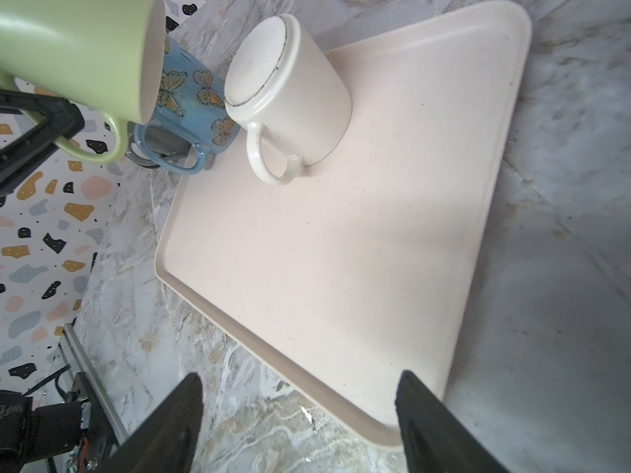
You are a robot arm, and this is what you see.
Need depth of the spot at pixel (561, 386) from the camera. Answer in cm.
12.9
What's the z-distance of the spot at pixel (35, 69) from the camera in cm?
14.8
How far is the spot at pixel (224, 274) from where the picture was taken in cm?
28.6
